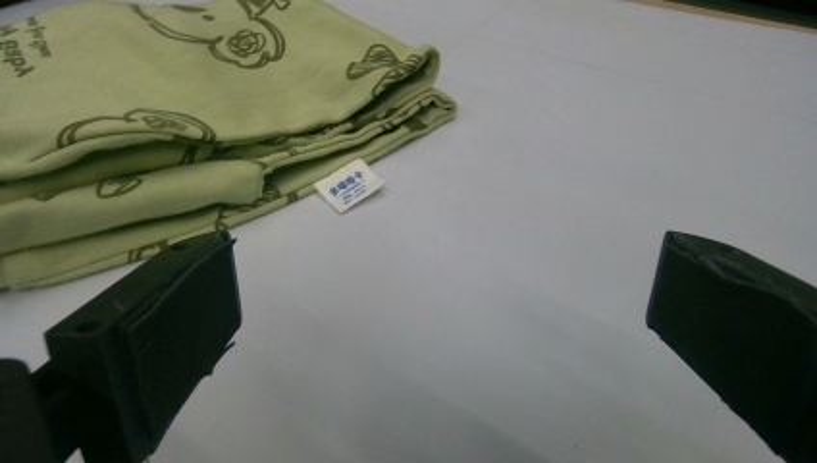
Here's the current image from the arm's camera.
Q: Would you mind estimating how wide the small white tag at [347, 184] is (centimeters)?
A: Approx. 2.7 centimeters.
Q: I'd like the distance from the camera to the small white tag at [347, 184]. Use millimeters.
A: Approx. 190 millimeters.
